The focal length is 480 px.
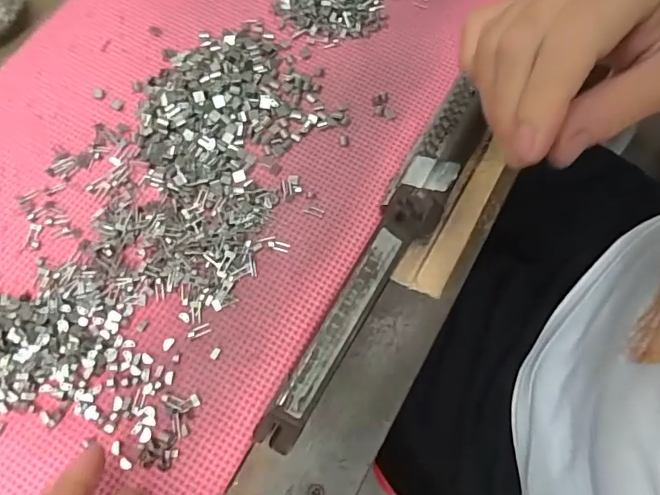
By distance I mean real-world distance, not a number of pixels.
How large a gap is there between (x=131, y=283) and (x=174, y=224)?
41mm

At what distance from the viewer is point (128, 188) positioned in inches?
11.40

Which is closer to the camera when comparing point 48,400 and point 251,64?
point 48,400

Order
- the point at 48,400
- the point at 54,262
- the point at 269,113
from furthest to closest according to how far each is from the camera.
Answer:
the point at 269,113 > the point at 54,262 > the point at 48,400

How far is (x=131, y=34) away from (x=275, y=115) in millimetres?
120

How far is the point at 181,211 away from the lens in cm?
28.2

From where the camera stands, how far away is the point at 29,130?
1.002 ft

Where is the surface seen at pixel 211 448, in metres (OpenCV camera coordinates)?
(-0.060, 0.102, 0.245)

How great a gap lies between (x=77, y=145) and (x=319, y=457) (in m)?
0.236

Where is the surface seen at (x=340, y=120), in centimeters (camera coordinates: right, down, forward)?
(0.7, -8.2, 30.6)

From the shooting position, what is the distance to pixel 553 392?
1.043 ft

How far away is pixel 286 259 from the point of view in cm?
27.8

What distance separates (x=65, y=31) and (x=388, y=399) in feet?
1.067

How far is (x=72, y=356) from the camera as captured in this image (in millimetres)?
256

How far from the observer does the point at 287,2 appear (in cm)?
33.4

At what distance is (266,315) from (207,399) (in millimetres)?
52

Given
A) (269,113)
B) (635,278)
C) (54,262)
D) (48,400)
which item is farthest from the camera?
(635,278)

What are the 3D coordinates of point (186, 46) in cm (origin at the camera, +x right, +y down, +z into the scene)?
(-9.8, -13.8, 32.8)

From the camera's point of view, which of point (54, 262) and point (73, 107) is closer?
point (54, 262)

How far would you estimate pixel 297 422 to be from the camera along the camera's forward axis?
252 millimetres

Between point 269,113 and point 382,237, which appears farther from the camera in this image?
point 269,113

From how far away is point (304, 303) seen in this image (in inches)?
10.62

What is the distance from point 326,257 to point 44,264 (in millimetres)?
160
